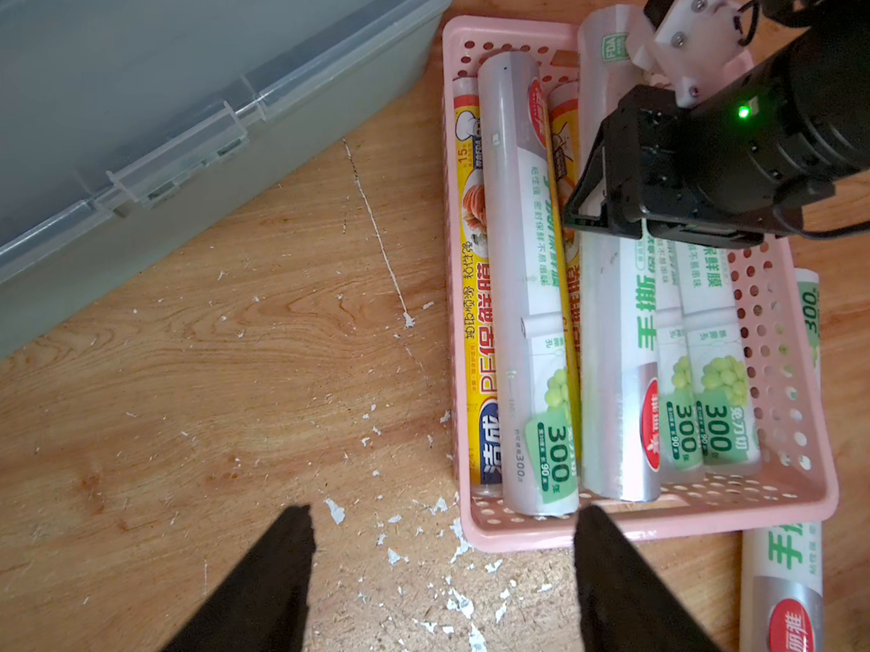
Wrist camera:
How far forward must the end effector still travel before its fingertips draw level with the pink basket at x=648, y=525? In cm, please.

10.9 cm

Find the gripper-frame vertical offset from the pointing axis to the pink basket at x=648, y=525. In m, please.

0.154 m down

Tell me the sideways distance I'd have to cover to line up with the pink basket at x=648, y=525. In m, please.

0.128 m to the right

